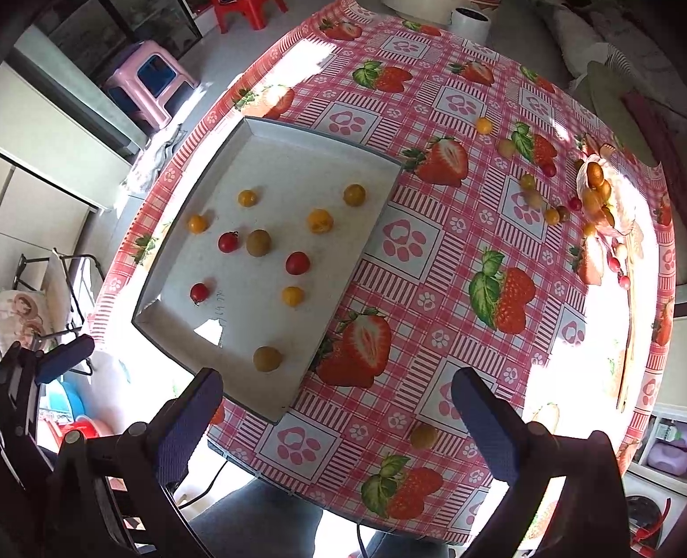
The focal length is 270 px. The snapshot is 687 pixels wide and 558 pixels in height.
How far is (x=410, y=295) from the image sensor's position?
0.269 m

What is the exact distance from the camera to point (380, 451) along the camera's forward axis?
0.240 meters

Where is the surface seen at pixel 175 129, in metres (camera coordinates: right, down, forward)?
(-0.837, -0.770, 1.028)

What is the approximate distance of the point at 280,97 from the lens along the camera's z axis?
326 millimetres

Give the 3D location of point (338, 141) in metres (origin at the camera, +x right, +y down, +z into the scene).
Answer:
(-0.005, -0.151, 0.274)

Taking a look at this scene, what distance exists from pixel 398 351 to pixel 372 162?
202mm

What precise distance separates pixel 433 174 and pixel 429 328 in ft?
0.579

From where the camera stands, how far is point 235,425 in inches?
9.83

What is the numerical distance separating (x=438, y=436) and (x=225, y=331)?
253 millimetres

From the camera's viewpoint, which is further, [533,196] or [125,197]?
[125,197]

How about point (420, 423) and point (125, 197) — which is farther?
point (125, 197)

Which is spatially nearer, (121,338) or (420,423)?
(420,423)

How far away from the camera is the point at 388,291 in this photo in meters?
0.270

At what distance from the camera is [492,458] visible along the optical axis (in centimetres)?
6.7

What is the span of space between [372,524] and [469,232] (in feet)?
1.153

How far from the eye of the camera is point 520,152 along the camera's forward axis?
29.5 cm

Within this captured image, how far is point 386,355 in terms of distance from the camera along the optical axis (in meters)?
0.259
